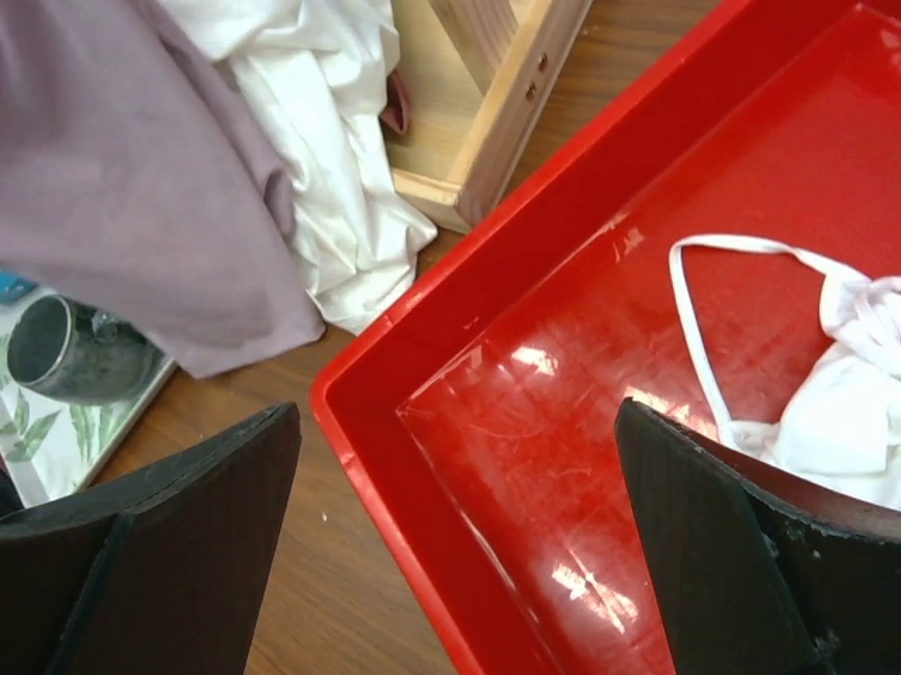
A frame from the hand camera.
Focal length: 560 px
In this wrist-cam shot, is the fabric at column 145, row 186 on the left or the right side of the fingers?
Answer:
left
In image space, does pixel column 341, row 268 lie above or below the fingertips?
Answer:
above
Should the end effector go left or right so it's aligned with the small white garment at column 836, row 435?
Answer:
right
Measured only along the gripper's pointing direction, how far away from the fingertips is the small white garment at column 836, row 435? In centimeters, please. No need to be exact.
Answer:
4
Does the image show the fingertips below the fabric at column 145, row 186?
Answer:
yes
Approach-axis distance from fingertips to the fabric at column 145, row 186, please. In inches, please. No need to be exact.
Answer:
9
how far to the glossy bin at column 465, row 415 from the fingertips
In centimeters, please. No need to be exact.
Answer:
23
